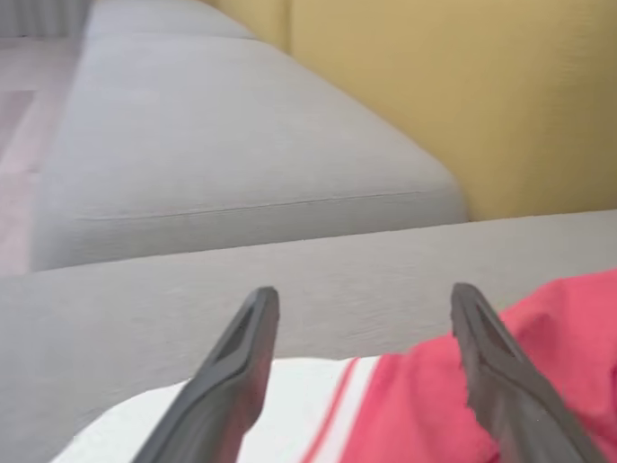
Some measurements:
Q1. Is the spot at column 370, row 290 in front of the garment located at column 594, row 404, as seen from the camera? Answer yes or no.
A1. no

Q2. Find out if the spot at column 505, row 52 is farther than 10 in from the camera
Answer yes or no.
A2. yes

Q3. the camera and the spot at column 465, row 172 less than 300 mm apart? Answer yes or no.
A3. no

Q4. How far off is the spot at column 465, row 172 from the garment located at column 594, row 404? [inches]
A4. 22.0 in

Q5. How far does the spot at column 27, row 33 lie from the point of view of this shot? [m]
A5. 3.094 m

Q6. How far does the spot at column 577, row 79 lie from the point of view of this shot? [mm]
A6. 527 mm

